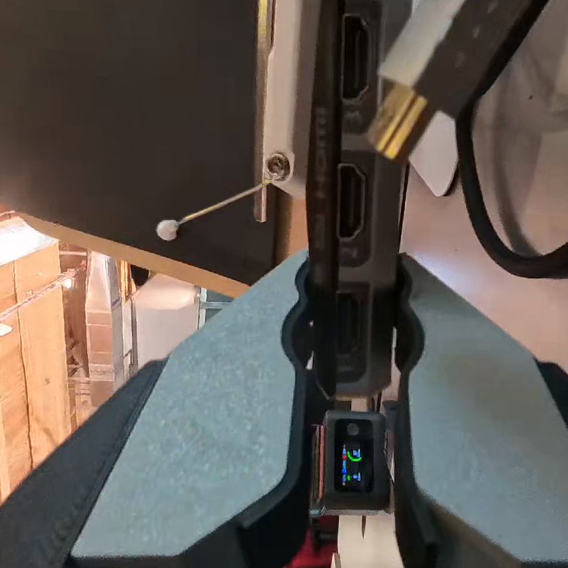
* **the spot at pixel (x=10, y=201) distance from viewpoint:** 14 in
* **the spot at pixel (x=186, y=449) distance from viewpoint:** 3 in
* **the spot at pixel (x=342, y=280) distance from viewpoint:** 4 in
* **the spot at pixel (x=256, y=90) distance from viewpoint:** 9 in
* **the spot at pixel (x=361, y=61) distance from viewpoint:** 4 in
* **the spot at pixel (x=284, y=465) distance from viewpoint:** 3 in
